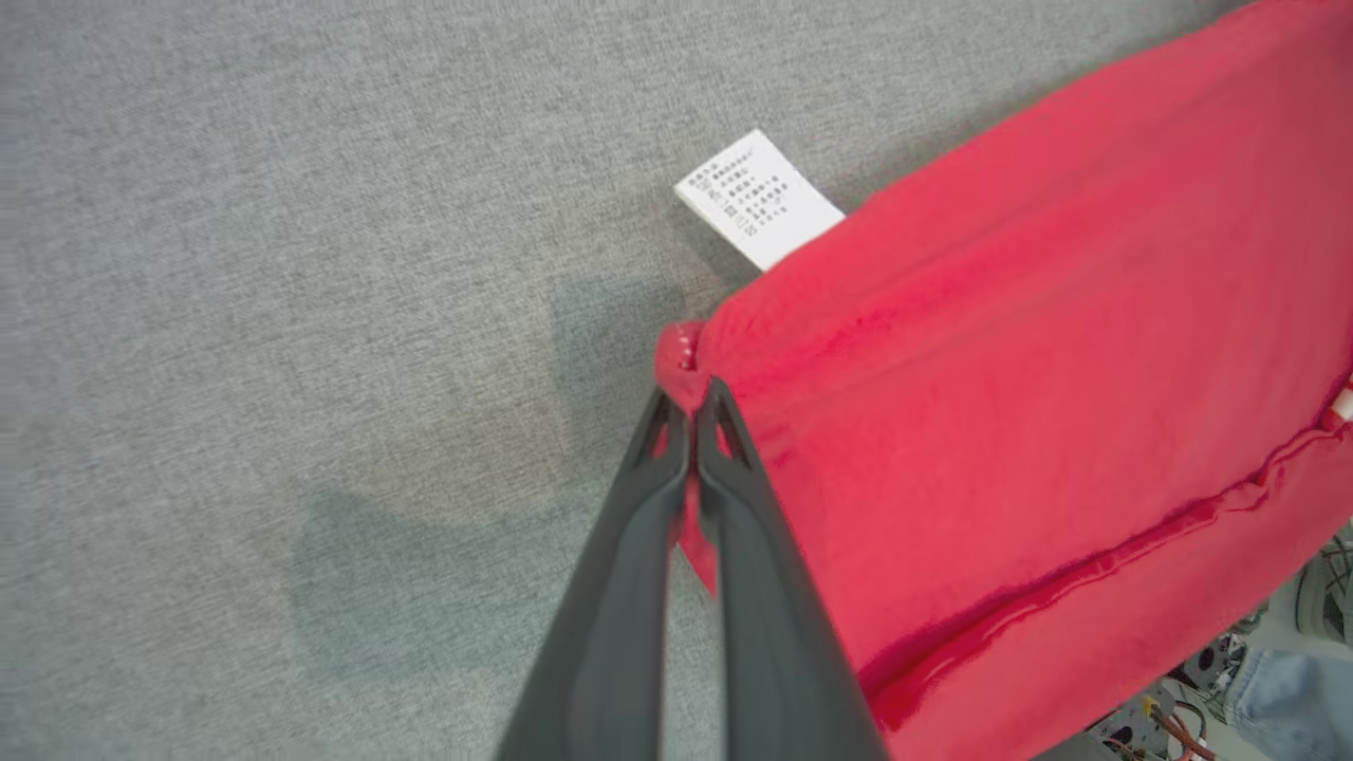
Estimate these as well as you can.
[INFO] the care label_width: 1.2 inches
[INFO] depth to the care label: 5.0 inches
